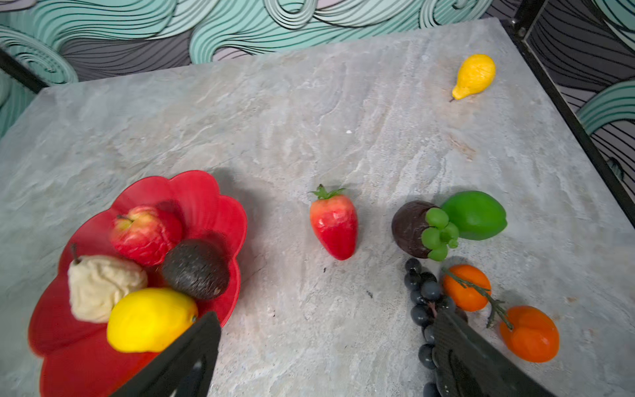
**After rotating this photo by 180 degrees, is the yellow lemon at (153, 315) to the right or left of the dark fruit at (426, 349)?**
right

**If you cut the photo vertically between the dark fruit at (426, 349) and the yellow lemon, would the yellow lemon be on the left-hand piece?**
yes

**If the gripper must move away from the avocado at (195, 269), should it shift right or left in this view?**
right

